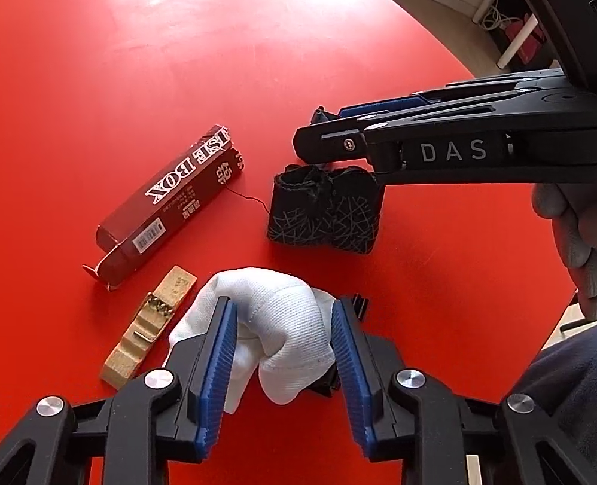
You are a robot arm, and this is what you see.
- Find the distance between the spot at (x=92, y=189) and the camera.
- 16.1cm.
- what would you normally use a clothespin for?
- Hanging laundry on a line
- does the crumpled white tissue wad at (x=273, y=323) sit closer to the lens than the round red table at (x=52, y=42) does
Return a boolean.
- True
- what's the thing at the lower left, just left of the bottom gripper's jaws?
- It's a wooden clothespin.
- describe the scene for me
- A gripper with blue-padded fingers is around a bunched white cloth on a red tabletop. A dark red box, a wooden clothespin and some folded black fabric lie nearby. A second black gripper marked DAS reaches in from the right, with a gloved hand beside it.
- Which of the two, the spot at (x=374, y=298) or the spot at (x=171, y=373), is further from the camera?
- The spot at (x=374, y=298).
